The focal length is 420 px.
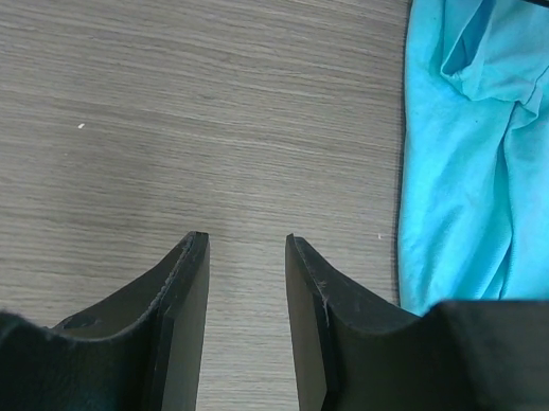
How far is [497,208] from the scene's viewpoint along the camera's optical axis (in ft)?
0.975

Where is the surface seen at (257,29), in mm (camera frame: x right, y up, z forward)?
(-11, 113, 263)

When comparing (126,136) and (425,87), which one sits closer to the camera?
(126,136)

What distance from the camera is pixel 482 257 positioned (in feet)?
0.958

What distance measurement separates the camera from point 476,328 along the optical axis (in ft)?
0.112

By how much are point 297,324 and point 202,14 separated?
21.3 centimetres

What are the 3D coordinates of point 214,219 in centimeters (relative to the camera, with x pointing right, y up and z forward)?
(-3.7, -0.9, 25.7)

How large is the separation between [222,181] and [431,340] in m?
0.226

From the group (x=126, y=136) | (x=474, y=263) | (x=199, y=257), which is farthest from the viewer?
(x=474, y=263)

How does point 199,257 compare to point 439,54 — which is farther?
point 439,54

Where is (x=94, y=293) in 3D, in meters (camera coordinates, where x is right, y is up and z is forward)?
(-0.105, -0.052, 0.239)

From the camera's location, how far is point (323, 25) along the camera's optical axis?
0.275 meters

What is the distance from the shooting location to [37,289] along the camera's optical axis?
0.230 metres

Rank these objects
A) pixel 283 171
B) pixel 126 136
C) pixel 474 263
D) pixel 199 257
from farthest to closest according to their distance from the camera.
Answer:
1. pixel 474 263
2. pixel 283 171
3. pixel 126 136
4. pixel 199 257

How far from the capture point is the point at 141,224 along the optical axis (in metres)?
0.246

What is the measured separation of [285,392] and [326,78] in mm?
207

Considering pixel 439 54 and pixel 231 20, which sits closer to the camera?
pixel 231 20

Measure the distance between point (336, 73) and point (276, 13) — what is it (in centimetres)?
5.6

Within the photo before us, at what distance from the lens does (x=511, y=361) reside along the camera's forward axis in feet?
0.108

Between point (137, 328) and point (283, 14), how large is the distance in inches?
9.85

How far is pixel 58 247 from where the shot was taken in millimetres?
233

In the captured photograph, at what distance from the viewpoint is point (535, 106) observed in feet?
0.982

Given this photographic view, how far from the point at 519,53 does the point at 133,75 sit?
0.264 meters
